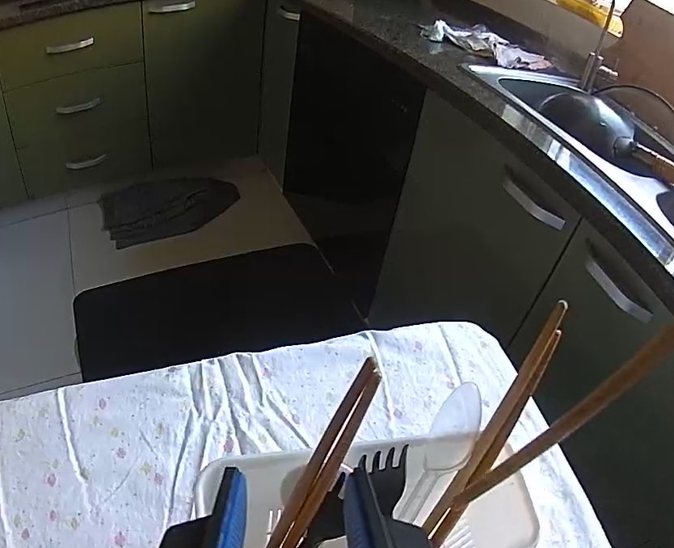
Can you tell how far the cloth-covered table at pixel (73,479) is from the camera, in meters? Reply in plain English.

The range from the camera to the cloth-covered table at pixel (73,479) is 0.314 meters.

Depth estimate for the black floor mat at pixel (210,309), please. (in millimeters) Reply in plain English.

The z-distance from the camera to the black floor mat at pixel (210,309) is 1399 millimeters.

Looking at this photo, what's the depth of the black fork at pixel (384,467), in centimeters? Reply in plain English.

Seen from the camera, the black fork at pixel (384,467) lies at a depth of 21.6 centimeters.

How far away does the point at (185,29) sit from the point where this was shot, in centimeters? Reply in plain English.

Along the camera's viewing axis, the point at (185,29) is 142.6 centimeters out.

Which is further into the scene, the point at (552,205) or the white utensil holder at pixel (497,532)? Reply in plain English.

Of the point at (552,205) and the white utensil holder at pixel (497,532), the one with the larger depth is the point at (552,205).

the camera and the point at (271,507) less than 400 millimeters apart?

yes

